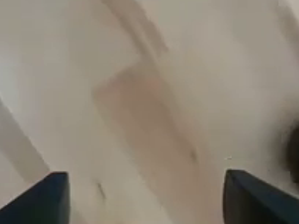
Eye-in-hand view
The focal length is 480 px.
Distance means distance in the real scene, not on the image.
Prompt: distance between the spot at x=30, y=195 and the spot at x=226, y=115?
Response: 22.0 cm

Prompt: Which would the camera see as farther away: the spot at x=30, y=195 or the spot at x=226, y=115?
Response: The spot at x=226, y=115

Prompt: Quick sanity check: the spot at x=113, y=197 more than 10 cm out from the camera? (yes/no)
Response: Yes

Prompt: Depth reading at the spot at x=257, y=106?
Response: 29.9 cm

